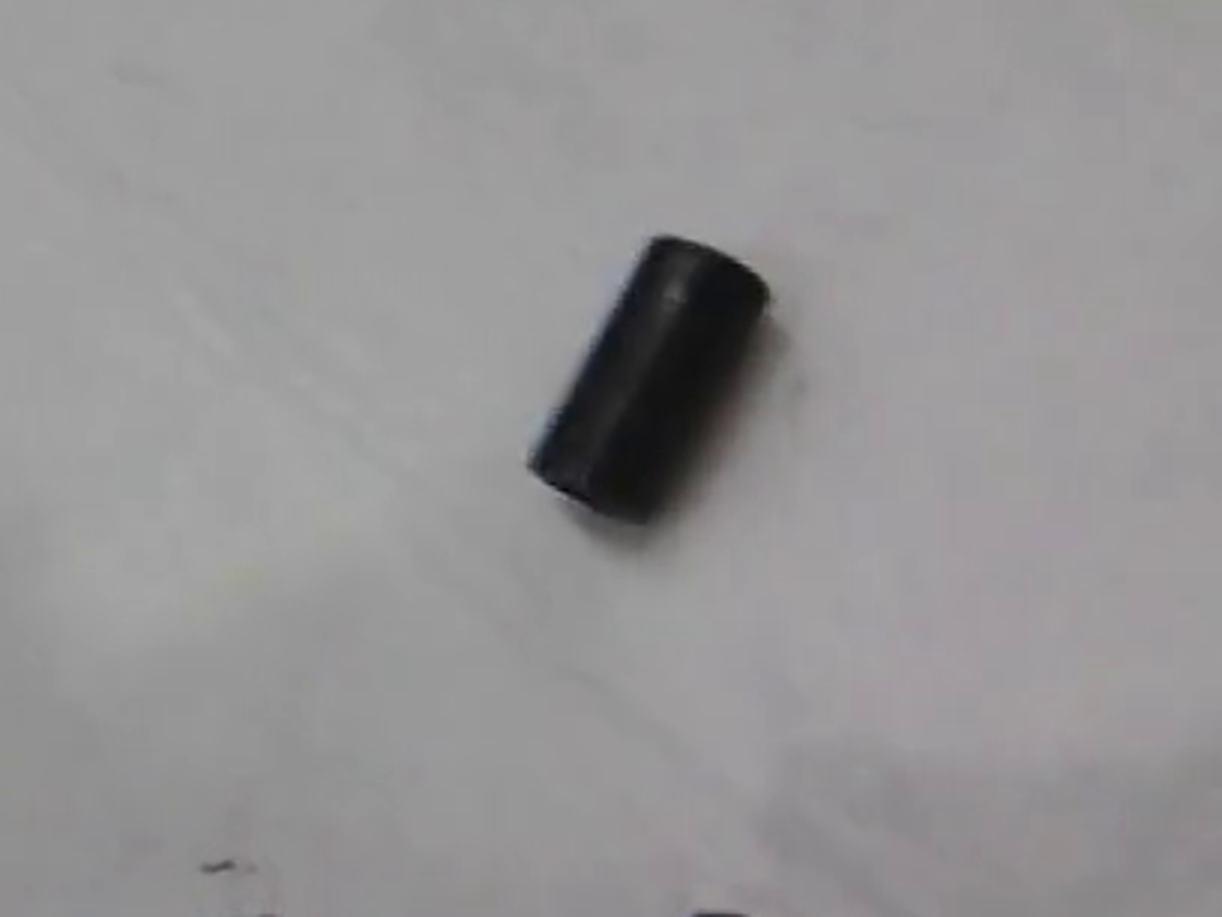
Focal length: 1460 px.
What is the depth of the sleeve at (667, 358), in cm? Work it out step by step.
Real size ≈ 3.5 cm
Opposite edges: (584, 508), (724, 257)
Apparent size = √((724 − 584)² + (508 − 257)²) = 287 px
Depth = focal length × real size / apparent size = 1460 × 3.5 / 287 = 17.8 cm
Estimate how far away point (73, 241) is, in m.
0.233
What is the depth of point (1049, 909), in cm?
17.3
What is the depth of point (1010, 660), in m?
0.178
